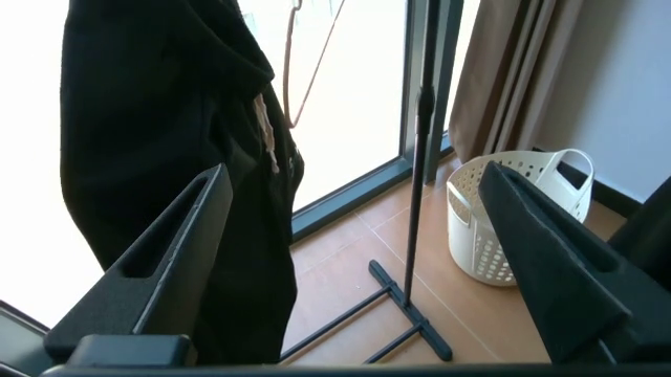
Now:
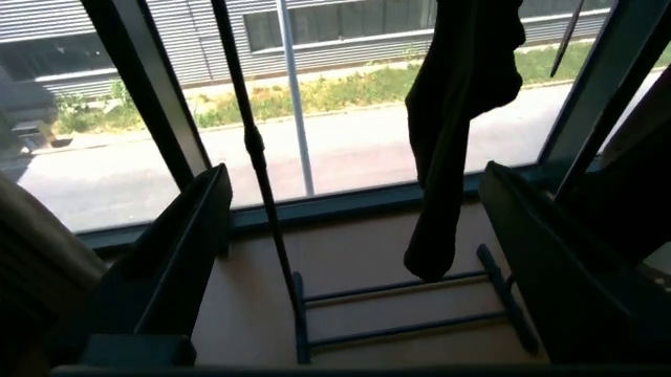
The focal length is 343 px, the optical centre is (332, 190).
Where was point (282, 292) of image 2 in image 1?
out of view
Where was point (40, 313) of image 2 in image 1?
out of view
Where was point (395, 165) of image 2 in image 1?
hidden
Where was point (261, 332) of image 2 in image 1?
out of view
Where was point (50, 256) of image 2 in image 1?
out of view
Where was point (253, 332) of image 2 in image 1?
out of view
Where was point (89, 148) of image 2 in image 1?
out of view
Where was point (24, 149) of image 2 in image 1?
out of view
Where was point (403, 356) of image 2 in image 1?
out of view
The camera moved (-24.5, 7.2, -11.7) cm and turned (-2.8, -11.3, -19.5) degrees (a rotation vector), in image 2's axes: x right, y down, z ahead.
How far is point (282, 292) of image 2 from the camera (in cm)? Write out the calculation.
Same point in image 1: out of view, so can't triangulate
Depth by eye: about 129.9 cm
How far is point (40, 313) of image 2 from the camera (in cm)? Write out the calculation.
Same point in image 1: out of view, so can't triangulate
Depth by eye: about 137.4 cm
